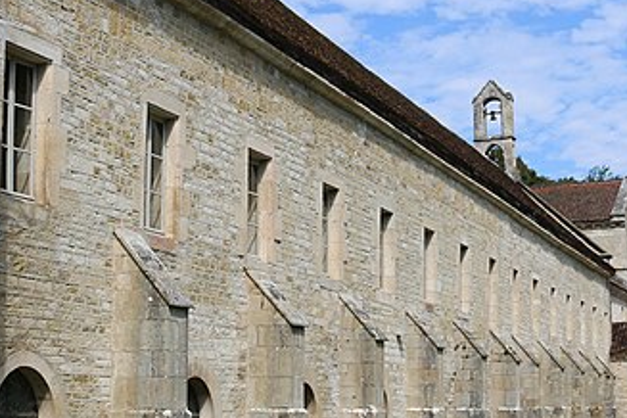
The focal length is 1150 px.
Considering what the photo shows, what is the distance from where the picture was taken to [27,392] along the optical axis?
11.7 m

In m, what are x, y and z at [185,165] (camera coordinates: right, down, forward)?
(-1.68, -0.56, 14.95)

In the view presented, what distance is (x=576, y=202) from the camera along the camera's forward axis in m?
55.0

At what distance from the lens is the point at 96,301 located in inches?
498

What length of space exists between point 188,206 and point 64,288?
3272mm

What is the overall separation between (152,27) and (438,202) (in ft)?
42.0

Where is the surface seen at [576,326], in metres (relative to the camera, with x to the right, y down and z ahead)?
(8.84, 4.05, 40.52)

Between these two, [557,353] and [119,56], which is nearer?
[119,56]

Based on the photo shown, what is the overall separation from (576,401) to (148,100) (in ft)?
86.1

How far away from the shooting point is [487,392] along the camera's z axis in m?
27.3

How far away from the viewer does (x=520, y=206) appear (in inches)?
1326

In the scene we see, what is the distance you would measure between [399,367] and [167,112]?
992 centimetres

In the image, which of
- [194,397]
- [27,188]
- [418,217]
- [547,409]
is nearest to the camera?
[27,188]

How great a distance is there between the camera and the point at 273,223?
17.6 metres

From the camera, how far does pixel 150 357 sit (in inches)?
504

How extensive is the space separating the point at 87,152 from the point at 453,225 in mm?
15454

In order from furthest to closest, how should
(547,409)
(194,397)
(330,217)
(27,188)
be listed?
(547,409)
(330,217)
(194,397)
(27,188)

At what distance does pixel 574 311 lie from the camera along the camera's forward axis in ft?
133

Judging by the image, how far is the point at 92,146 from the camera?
509 inches

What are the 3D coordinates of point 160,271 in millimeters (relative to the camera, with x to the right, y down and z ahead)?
(-1770, 718, 13167)

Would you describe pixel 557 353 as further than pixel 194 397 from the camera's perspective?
Yes

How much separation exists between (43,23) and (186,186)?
3573 millimetres

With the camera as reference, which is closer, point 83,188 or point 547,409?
point 83,188
